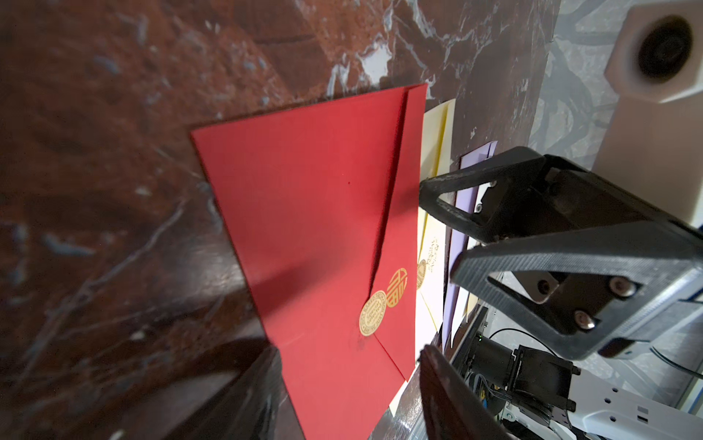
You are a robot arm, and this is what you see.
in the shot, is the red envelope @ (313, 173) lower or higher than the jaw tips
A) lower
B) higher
B) higher
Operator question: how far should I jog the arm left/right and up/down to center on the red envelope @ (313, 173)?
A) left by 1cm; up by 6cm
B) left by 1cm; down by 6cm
A) left by 1cm; up by 6cm
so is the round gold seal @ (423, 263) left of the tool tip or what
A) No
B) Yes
A) No
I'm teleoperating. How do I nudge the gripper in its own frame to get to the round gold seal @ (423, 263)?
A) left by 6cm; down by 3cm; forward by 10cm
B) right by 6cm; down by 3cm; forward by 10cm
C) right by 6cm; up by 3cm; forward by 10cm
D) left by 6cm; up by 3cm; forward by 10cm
B) right by 6cm; down by 3cm; forward by 10cm
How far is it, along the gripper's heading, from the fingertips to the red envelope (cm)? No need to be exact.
3cm
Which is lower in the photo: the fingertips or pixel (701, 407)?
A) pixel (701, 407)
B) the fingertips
A) pixel (701, 407)
